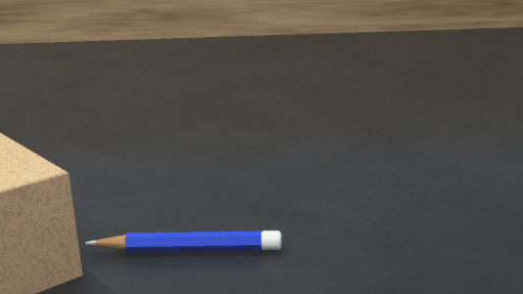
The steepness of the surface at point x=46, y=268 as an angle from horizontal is 90°.
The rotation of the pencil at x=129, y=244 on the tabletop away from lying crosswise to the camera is 0°.
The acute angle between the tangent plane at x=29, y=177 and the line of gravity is 88°.
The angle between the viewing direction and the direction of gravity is 70°.
